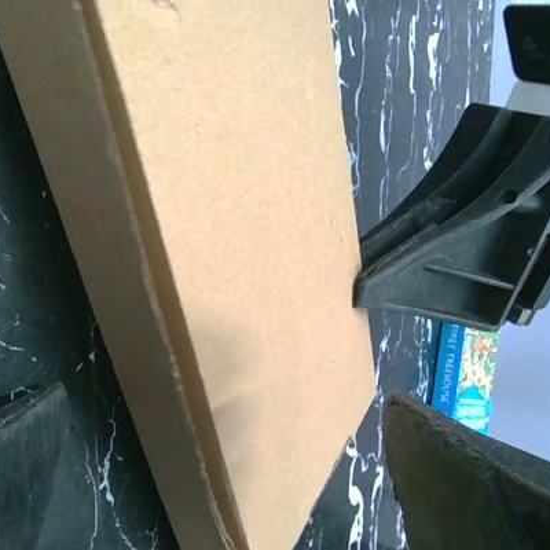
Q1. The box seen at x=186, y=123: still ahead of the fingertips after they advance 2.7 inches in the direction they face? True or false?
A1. False.

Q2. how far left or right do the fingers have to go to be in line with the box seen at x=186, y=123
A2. 0.3 inches to the left.

